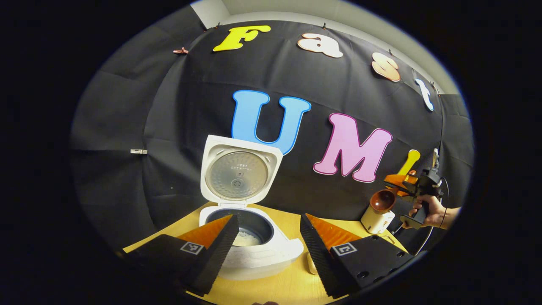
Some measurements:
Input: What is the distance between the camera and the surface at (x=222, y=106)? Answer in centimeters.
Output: 55.8
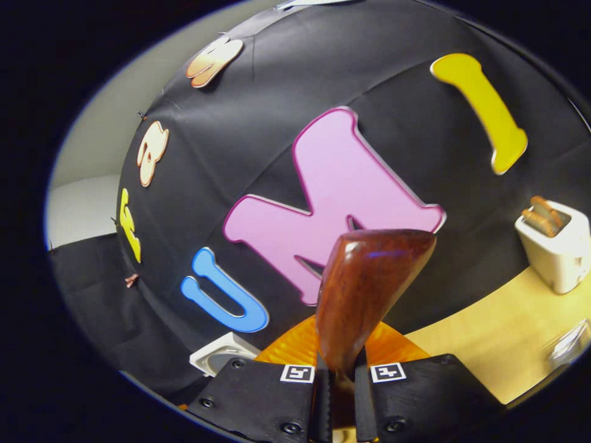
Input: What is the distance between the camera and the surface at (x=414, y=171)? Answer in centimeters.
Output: 26.4
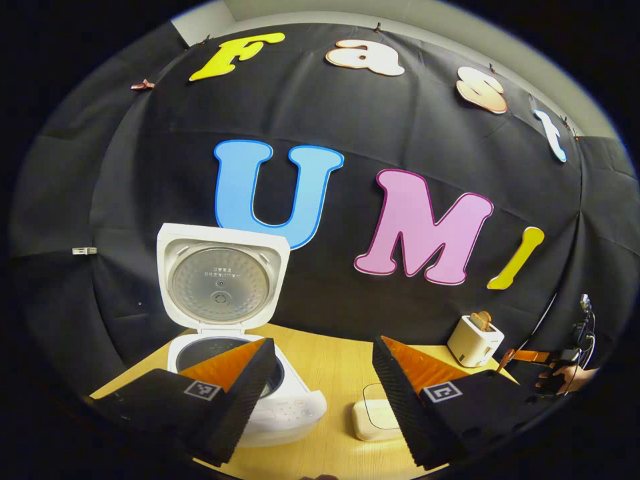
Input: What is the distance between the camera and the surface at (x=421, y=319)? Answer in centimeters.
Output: 61.6
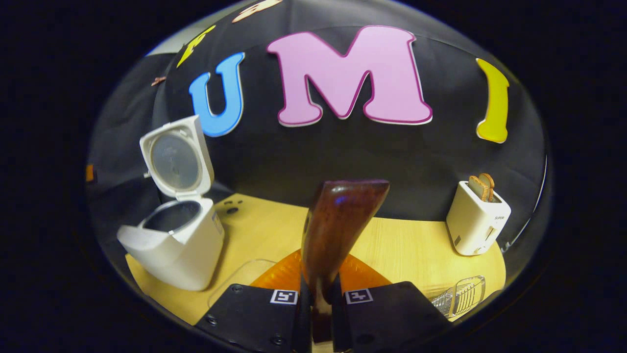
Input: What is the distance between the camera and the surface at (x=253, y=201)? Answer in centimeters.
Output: 64.9
